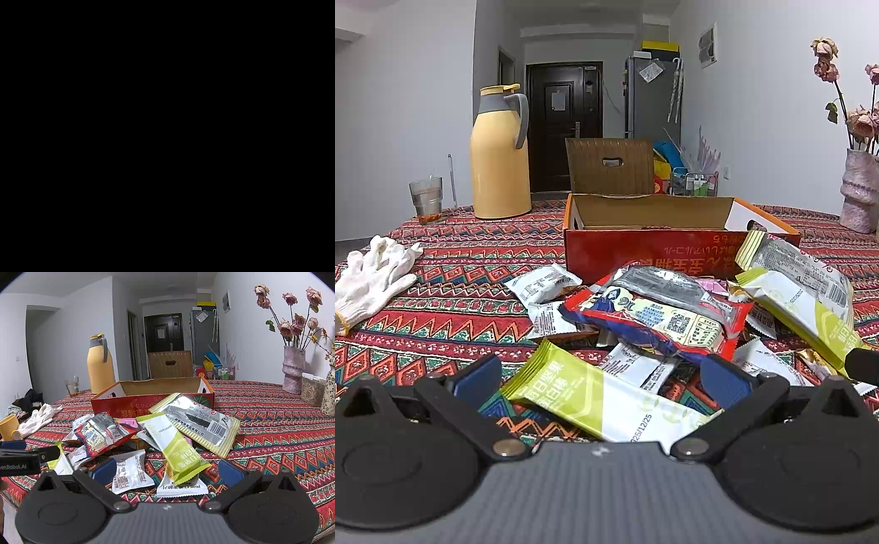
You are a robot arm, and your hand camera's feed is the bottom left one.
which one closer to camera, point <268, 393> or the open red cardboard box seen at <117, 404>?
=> the open red cardboard box seen at <117, 404>
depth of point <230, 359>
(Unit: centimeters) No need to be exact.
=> Approximately 214 cm.
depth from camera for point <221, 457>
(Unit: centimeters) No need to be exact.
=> I'd estimate 25 cm.
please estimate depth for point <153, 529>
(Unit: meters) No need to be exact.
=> About 0.04 m from the camera.
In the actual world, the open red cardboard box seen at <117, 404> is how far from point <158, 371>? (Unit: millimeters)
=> Looks like 990 mm.
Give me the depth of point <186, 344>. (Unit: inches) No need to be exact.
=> 175 in or so.
